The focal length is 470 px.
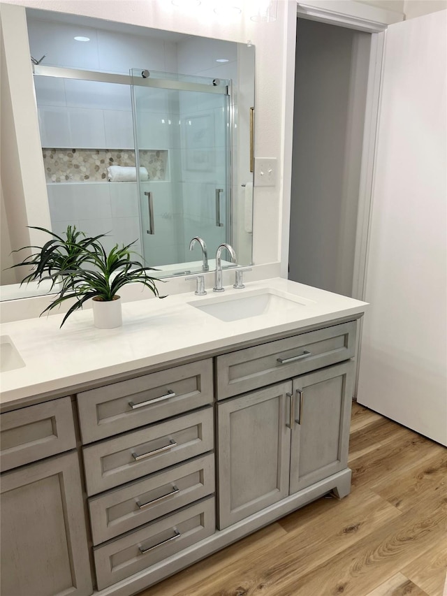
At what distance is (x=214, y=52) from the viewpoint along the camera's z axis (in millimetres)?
1910

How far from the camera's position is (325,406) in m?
1.89

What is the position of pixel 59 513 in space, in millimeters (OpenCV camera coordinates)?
(-469, 615, 1333)

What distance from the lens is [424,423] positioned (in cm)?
247

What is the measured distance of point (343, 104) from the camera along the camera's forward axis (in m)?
2.68

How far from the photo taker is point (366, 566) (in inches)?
67.5

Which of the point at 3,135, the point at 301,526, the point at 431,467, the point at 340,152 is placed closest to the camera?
the point at 3,135

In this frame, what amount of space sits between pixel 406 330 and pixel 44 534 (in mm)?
1916

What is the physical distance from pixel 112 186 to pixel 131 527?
1.20 m

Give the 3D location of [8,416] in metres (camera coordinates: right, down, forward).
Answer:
(-0.55, 0.30, 1.19)

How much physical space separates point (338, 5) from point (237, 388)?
71.3 inches

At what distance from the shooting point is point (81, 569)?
141cm

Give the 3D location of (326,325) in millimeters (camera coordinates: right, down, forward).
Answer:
(395, 107, 1792)

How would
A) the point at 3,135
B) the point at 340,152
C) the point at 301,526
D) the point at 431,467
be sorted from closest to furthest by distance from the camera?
the point at 3,135
the point at 301,526
the point at 431,467
the point at 340,152

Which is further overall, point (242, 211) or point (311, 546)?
point (242, 211)

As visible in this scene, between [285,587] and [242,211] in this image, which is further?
[242,211]

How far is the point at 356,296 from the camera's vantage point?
2719 mm

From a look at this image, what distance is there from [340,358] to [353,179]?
126cm

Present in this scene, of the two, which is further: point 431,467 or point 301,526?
point 431,467

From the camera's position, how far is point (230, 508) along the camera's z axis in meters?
1.72

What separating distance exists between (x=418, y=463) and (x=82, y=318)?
1747mm

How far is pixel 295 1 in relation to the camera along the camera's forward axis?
6.64 ft

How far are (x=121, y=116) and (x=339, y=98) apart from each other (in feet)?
4.94
